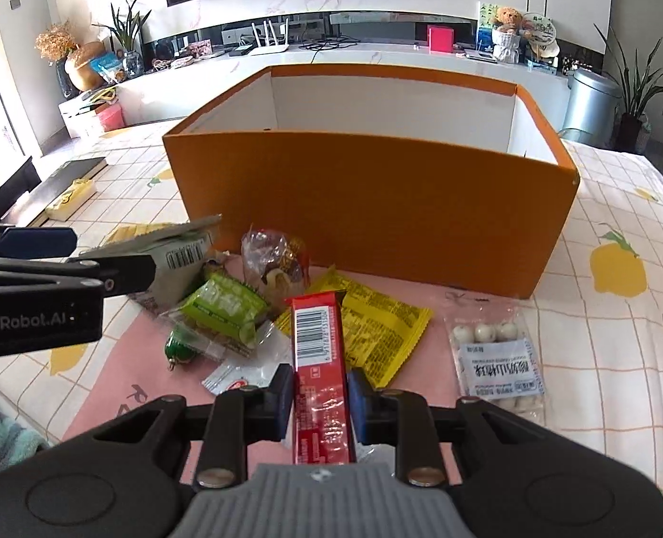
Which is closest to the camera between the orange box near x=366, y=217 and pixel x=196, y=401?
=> pixel x=196, y=401
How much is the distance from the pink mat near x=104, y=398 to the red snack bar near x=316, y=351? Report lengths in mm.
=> 179mm
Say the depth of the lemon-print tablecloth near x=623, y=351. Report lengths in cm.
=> 20.7cm
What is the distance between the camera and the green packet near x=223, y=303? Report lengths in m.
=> 0.208m
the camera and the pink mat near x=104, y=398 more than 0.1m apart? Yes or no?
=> yes
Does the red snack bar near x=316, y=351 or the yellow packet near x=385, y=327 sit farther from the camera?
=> the yellow packet
